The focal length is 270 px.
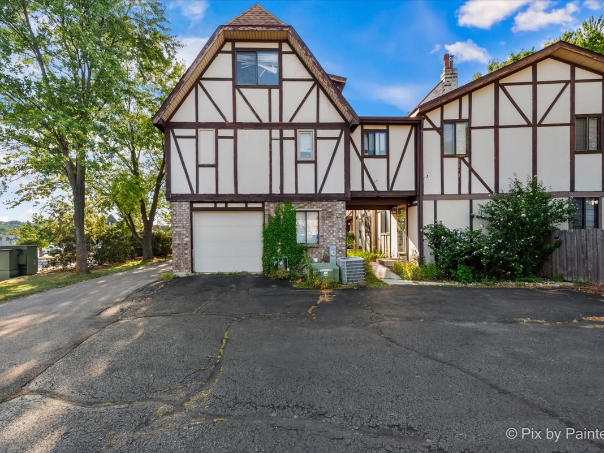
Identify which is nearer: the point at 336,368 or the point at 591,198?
the point at 336,368

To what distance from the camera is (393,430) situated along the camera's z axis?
8.84 ft

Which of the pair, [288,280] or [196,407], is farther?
[288,280]

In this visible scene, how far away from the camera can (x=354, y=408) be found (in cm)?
300

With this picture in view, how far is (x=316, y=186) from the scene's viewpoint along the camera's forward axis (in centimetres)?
1116

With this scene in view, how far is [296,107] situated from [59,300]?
10.5 metres

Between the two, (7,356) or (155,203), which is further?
(155,203)

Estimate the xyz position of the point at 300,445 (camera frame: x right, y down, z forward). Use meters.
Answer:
(-0.03, 2.01, 2.46)

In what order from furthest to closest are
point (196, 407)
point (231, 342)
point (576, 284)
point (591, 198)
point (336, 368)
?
point (591, 198), point (576, 284), point (231, 342), point (336, 368), point (196, 407)

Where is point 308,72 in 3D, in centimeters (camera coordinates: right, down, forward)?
(23, -626, 1095)

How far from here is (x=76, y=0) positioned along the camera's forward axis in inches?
444

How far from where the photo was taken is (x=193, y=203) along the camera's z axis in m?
10.8

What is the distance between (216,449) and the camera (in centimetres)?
242

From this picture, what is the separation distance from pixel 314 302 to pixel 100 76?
14.4 metres

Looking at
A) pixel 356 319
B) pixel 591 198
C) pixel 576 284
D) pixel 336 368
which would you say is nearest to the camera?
pixel 336 368

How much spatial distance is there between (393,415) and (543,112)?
13962 millimetres

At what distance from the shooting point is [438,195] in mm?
11551

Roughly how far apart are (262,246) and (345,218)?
364 centimetres

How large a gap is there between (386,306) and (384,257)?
27.7 feet

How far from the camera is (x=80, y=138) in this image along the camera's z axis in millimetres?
11548

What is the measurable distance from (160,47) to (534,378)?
2118 cm

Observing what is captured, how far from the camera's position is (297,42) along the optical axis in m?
10.3

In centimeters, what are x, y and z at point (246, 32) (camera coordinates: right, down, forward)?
(-219, -759, 1041)
